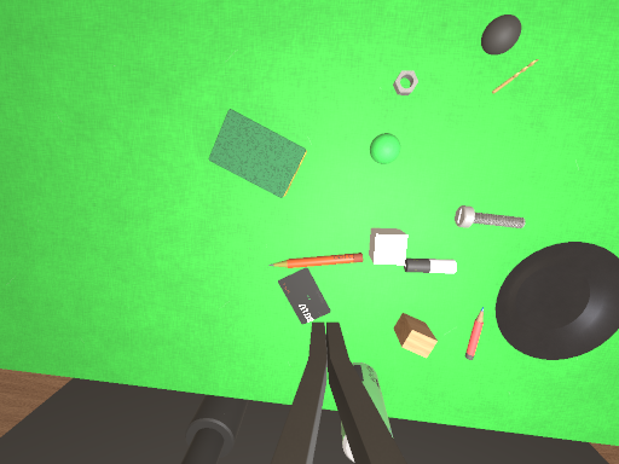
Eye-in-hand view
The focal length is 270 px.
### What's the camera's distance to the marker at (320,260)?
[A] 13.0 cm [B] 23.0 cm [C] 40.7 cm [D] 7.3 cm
C

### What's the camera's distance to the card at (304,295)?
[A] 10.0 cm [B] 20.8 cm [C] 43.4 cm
C

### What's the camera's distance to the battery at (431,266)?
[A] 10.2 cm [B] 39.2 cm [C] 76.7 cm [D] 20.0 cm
B

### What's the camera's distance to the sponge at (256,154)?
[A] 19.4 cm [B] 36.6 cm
B

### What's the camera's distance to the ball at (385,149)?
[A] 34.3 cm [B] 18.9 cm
A

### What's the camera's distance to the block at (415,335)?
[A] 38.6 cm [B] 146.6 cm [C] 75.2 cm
A

